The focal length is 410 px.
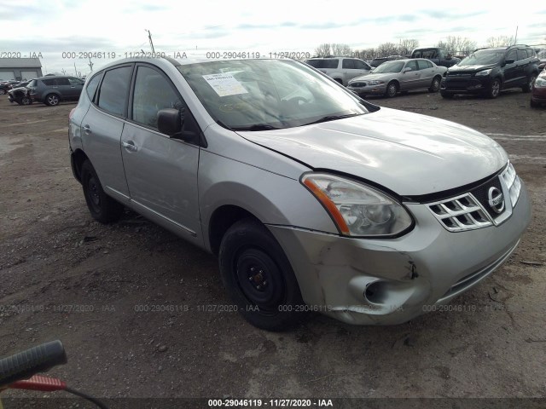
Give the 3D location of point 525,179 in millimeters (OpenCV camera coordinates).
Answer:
(3161, -315, 5160)

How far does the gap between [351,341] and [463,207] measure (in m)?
1.04

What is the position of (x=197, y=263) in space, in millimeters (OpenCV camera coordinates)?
(-658, 516, 3596)

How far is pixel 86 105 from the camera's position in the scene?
170 inches

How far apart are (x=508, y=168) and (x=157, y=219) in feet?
8.45

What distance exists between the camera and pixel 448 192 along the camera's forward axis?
2115mm

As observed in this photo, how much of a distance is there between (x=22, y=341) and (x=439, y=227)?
2.71 metres

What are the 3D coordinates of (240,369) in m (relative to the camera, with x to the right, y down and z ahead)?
(-0.19, 0.94, 2.35)

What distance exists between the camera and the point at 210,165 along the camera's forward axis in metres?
2.60

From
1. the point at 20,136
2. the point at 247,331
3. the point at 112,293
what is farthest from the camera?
the point at 20,136

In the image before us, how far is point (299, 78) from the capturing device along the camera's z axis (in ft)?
11.7

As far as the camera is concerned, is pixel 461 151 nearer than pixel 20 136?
Yes

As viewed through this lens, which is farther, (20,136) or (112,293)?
(20,136)

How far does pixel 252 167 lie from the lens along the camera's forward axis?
2.35 metres

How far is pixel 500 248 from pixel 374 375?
37.8 inches

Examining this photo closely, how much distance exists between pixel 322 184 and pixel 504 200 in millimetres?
1090

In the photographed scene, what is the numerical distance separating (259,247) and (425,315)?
47.1 inches

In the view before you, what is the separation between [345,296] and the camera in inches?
82.7

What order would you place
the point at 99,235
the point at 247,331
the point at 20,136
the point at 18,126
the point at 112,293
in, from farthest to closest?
the point at 18,126
the point at 20,136
the point at 99,235
the point at 112,293
the point at 247,331

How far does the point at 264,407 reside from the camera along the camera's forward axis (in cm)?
210

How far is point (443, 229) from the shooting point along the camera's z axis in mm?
1994

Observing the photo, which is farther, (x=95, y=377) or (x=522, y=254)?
(x=522, y=254)

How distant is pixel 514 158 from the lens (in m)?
6.30
